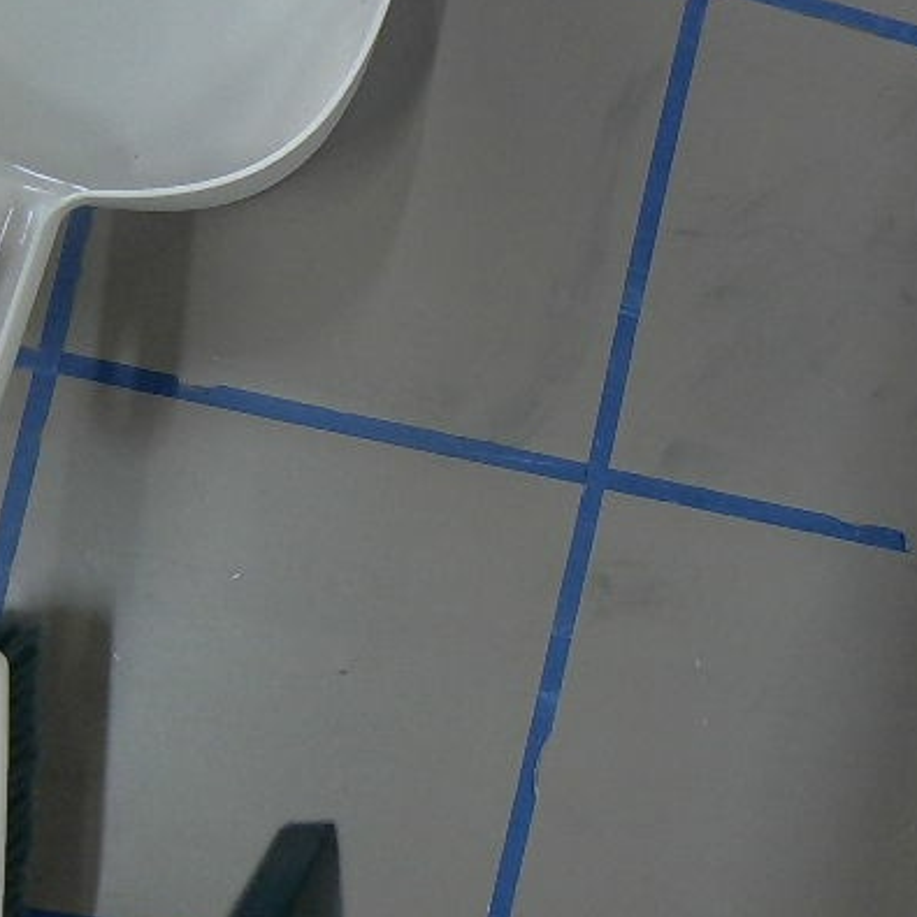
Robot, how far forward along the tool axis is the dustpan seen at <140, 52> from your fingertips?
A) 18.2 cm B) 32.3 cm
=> B
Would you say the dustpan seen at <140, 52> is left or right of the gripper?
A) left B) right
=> A
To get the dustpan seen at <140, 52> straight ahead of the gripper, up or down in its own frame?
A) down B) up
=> B
